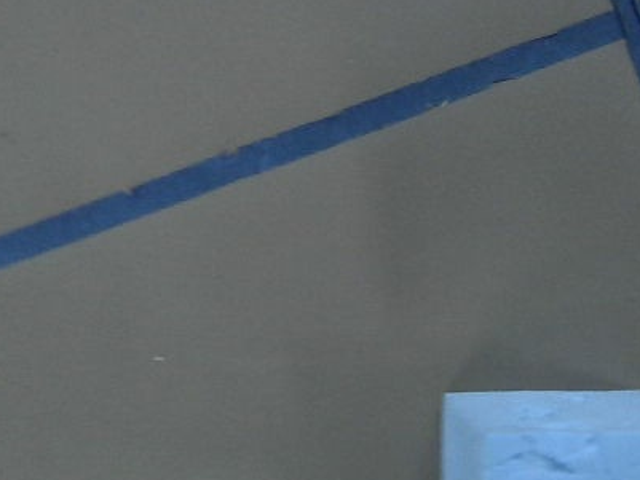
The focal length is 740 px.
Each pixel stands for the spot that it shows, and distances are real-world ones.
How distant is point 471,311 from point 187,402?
3.66 inches

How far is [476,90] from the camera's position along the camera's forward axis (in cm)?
23.6

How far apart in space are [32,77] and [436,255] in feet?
0.456

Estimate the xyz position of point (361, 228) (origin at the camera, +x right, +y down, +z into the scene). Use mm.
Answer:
(13, -4, 235)

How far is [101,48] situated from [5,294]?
8.2 cm

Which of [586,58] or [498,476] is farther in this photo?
[586,58]

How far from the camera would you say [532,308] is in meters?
0.233

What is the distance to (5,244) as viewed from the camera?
23.6cm

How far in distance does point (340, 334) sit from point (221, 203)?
5.6 cm

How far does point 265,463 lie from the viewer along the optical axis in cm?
23.2

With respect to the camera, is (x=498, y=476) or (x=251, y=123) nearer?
(x=498, y=476)

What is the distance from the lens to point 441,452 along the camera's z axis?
0.231m

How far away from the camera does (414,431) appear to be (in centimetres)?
23.2

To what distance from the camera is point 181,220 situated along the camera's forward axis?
0.236 m

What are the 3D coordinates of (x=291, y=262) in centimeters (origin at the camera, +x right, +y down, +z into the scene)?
(-0.9, 0.7, 23.5)

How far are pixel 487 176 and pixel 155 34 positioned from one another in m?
0.115

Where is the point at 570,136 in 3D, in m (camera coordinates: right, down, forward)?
(0.081, -0.034, 0.235)

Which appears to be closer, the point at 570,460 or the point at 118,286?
the point at 570,460

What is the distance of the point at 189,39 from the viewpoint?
0.238m

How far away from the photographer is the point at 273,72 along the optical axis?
237mm

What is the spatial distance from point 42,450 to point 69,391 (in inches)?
0.77
